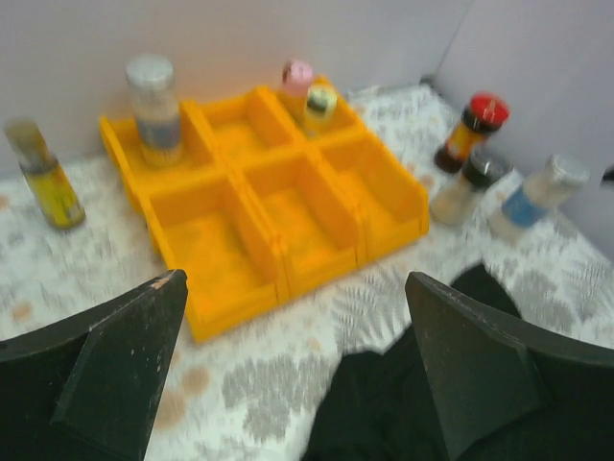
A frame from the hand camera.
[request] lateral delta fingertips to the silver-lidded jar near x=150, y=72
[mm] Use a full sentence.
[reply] Relative to the jaws, the side-to-side position of the silver-lidded jar near x=150, y=72 is 183 millimeters left.
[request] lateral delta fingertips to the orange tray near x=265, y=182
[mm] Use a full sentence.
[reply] Relative to the jaws, the side-to-side position of the orange tray near x=265, y=182 is 50 millimeters left.
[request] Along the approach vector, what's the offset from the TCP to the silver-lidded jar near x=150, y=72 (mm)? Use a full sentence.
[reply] Only counting the approach direction, the silver-lidded jar near x=150, y=72 is forward of the fingertip plane by 359 millimeters.
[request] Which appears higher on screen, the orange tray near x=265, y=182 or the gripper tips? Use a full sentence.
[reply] The orange tray near x=265, y=182 is higher in the 2D image.
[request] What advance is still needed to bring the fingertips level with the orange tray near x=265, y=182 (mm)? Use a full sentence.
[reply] The orange tray near x=265, y=182 lies ahead of the gripper tips, along the gripper axis, by 319 millimeters.
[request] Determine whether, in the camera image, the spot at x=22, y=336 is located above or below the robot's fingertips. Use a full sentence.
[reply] In the camera image, the spot at x=22, y=336 is below the robot's fingertips.
